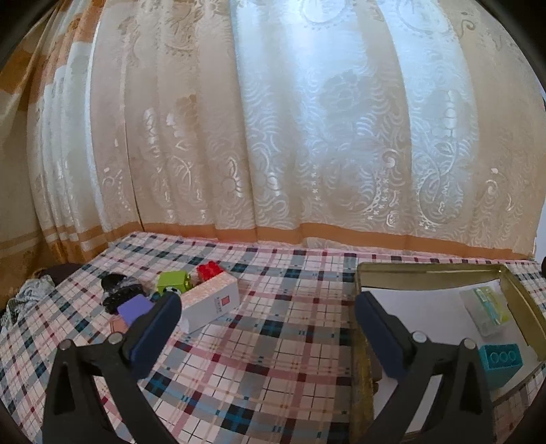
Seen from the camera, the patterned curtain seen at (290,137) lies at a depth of 30.7cm.
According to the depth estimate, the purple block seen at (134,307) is 18.9cm from the camera.
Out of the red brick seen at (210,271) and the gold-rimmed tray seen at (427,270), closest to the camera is the gold-rimmed tray.
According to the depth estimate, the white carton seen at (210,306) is 21.3cm from the camera.
